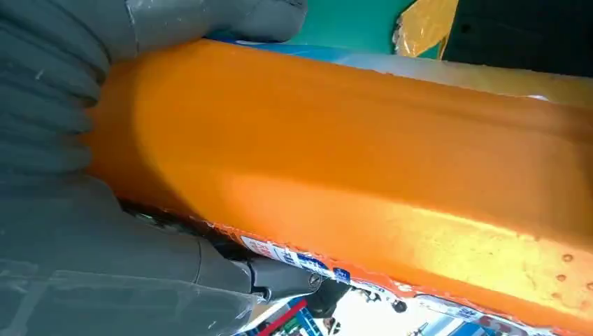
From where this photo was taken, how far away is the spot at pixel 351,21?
approximately 34.1 centimeters
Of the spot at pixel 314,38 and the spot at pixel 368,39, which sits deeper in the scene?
the spot at pixel 368,39
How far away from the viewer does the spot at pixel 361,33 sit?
approximately 36.7 centimeters
